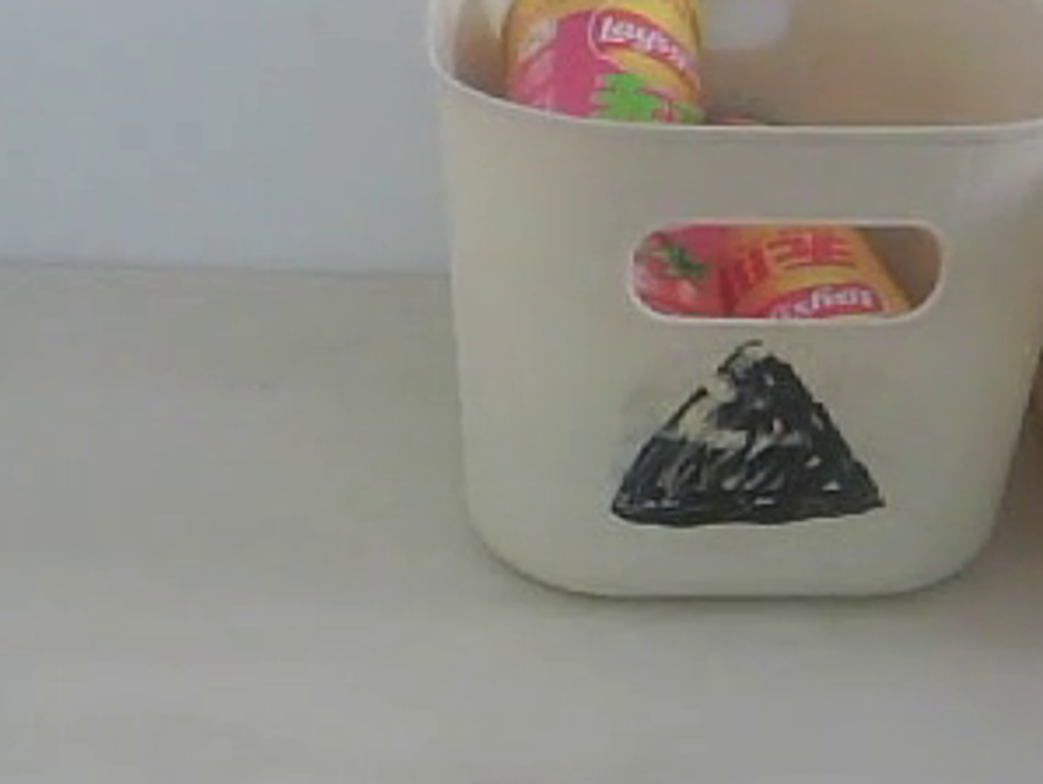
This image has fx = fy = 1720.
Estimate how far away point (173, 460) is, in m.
0.553
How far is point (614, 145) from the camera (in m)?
0.405
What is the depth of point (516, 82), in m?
0.569
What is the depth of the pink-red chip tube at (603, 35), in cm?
58.8
